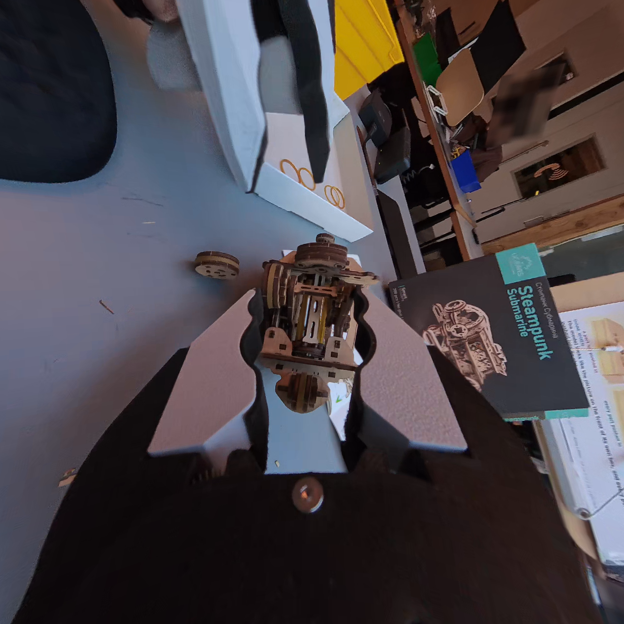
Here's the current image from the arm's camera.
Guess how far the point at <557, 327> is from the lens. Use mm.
Close to 292 mm.
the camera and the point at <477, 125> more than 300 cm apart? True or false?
false
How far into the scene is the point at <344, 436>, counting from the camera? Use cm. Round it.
Somewhere near 23 cm.
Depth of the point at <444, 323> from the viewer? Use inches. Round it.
Its depth is about 13 in.
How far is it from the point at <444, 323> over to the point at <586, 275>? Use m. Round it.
I get 4.02 m.
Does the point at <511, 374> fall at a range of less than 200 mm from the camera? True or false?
false
